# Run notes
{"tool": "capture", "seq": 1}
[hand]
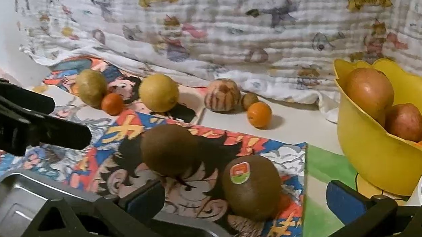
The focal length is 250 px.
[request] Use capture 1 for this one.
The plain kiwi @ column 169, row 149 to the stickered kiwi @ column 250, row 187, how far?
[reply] About 9.2 centimeters.
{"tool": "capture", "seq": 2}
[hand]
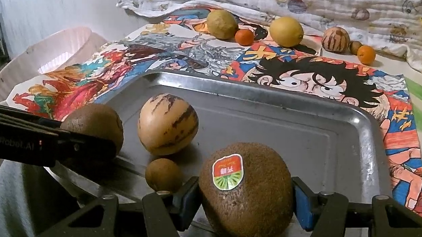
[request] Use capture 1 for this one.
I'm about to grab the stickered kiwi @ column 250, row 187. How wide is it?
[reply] About 5.4 centimeters.
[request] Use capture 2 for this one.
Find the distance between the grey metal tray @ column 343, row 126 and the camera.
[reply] About 26.2 centimeters.
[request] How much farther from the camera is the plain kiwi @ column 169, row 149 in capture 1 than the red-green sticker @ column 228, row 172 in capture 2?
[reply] 12.4 centimeters.
